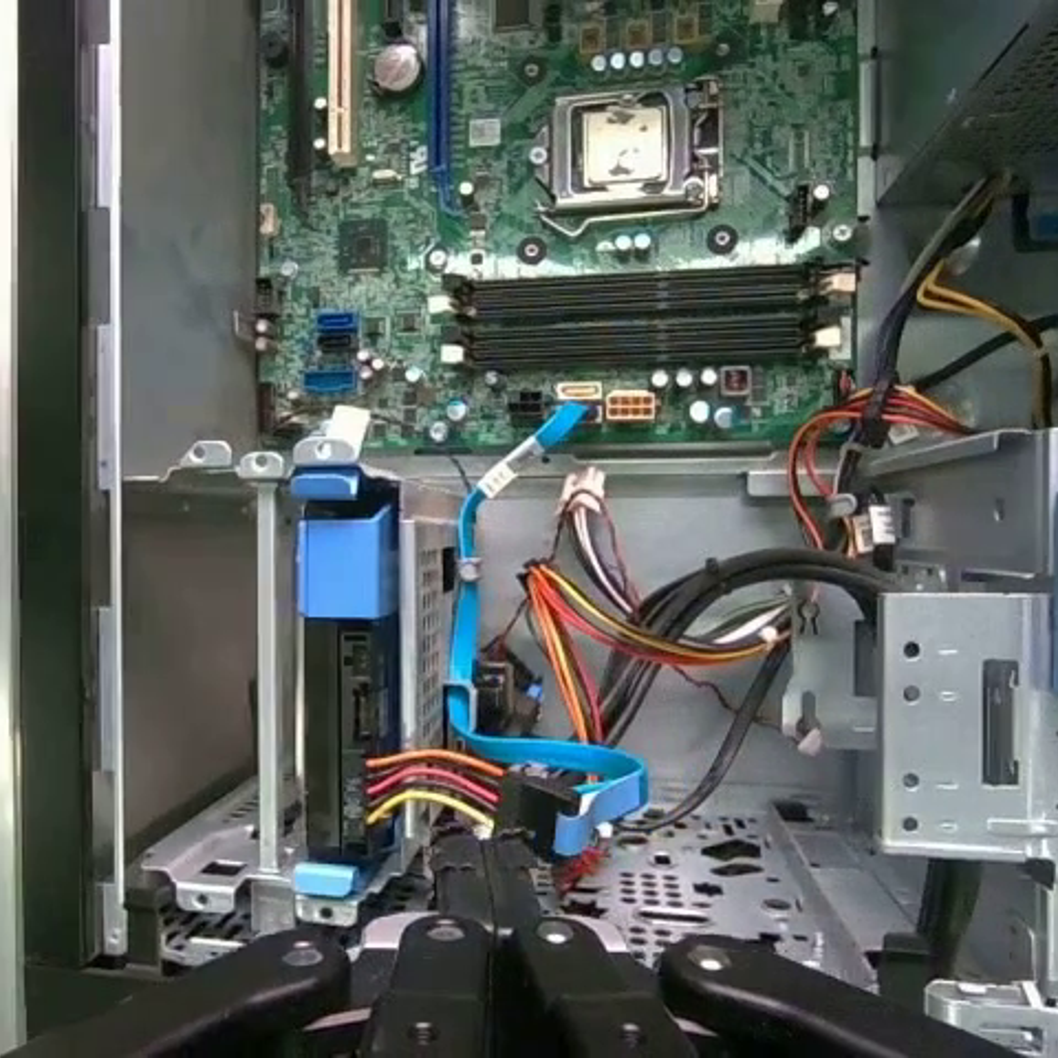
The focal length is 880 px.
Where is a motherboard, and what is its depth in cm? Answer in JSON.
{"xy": [534, 203], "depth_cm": 36.3}
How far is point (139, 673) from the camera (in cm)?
28.8
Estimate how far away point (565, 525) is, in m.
0.367
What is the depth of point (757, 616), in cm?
33.8
